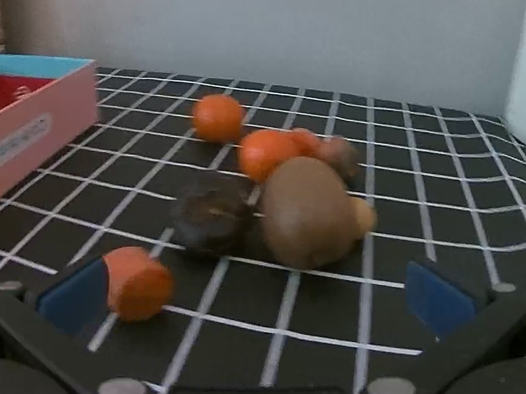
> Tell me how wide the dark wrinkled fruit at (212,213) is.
~4.1 cm.
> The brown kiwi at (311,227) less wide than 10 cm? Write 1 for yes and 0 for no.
1
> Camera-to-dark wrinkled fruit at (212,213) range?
~23.8 cm.
